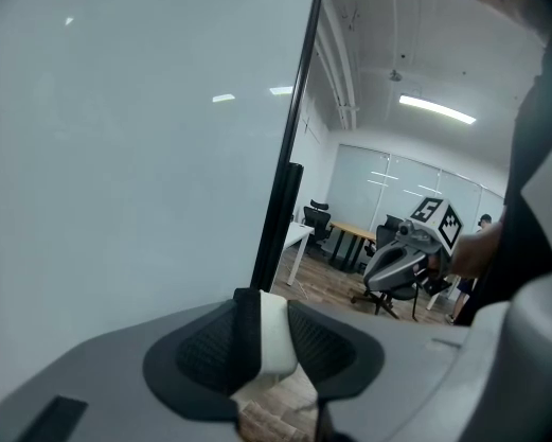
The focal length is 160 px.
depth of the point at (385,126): 111.6 inches.
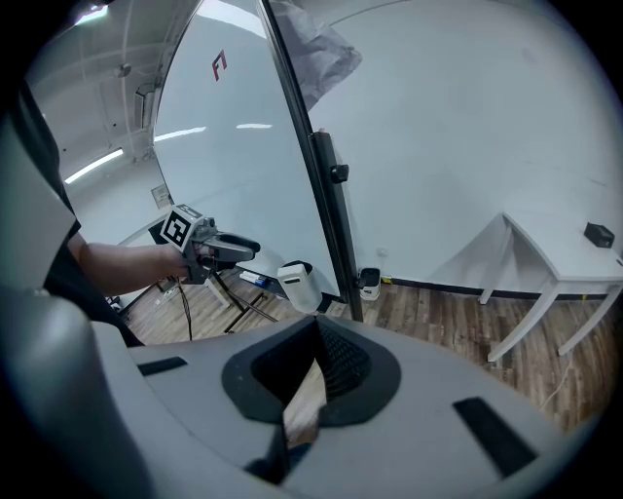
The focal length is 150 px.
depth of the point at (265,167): 9.5 inches.
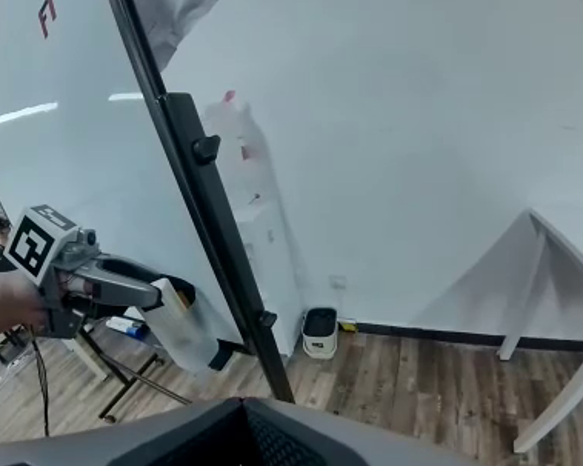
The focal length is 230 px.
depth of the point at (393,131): 37.5 inches.
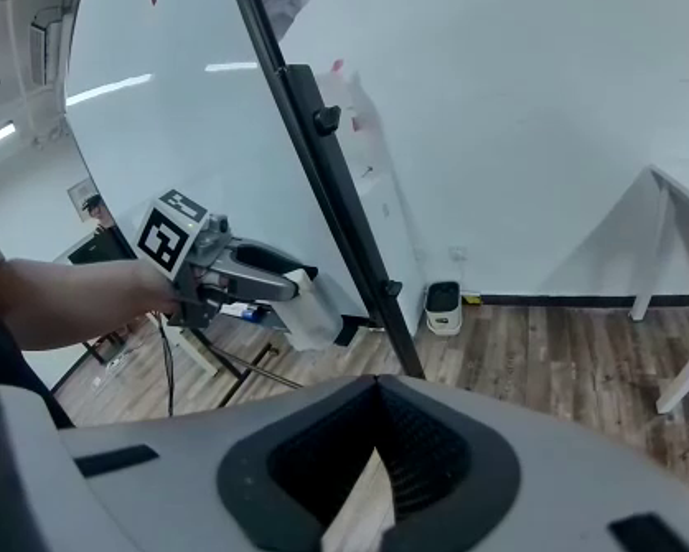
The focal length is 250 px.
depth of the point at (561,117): 24.6 inches.
